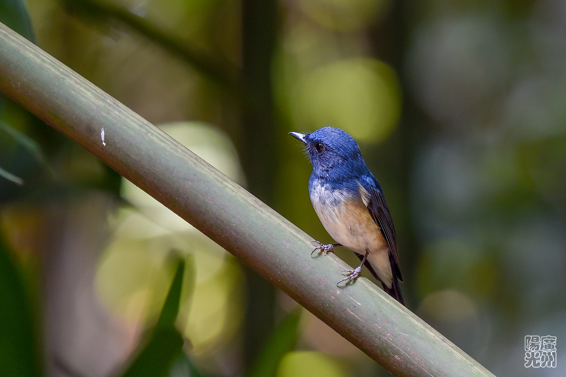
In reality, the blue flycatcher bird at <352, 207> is 46 mm wide.
